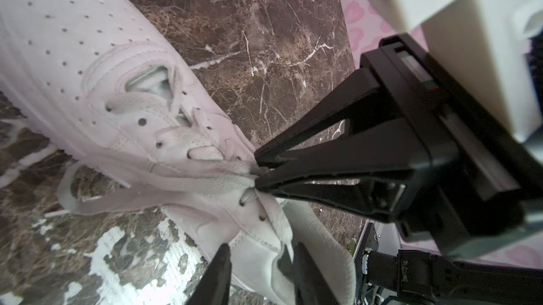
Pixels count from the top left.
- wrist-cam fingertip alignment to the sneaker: Left: 0.085 meters; up: 0.074 meters
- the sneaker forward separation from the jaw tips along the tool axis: 0.042 meters
